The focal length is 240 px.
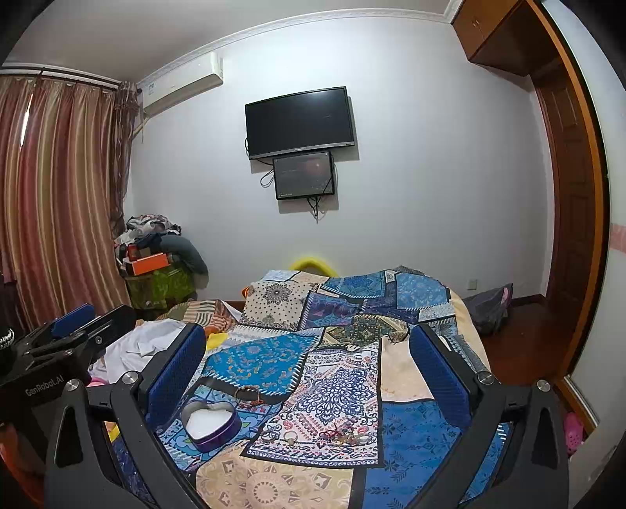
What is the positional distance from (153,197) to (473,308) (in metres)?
2.746

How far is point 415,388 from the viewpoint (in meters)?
0.340

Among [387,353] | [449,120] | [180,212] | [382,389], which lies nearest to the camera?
[382,389]

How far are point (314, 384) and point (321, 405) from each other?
0.083 m

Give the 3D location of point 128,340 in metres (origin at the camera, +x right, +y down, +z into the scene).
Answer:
(-0.759, 0.347, 0.793)

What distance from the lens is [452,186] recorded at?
140.3 cm

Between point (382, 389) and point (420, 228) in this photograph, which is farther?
point (420, 228)

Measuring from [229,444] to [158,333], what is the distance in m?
0.854

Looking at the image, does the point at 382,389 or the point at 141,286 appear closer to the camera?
the point at 382,389

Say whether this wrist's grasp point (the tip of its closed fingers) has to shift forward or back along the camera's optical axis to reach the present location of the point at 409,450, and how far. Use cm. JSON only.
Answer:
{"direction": "forward", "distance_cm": 7.9}

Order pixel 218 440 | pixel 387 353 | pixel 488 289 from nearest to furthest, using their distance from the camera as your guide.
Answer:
pixel 218 440 < pixel 387 353 < pixel 488 289

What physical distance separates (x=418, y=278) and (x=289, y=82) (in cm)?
158.6

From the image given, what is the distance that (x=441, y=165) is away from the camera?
54.52 inches

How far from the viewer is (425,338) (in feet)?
0.324

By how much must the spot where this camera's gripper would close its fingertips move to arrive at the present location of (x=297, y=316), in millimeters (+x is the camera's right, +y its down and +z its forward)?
(-28, 159, 683)

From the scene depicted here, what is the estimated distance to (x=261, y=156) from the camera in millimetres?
1548

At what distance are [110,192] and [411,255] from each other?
2571 mm

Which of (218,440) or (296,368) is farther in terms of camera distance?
(296,368)

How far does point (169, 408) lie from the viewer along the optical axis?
2.79 inches

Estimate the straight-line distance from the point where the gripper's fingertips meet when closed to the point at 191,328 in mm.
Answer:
61

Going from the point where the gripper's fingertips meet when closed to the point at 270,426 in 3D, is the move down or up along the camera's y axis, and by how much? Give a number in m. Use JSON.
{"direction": "down", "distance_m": 0.210}

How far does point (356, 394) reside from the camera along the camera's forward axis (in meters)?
0.344

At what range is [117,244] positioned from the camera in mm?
1578

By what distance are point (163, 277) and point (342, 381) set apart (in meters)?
1.618

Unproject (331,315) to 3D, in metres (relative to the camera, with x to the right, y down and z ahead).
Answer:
(0.093, 0.198, 0.840)

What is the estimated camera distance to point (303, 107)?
1.410 m

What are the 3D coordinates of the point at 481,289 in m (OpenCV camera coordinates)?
(1.388, 0.235, 1.525)
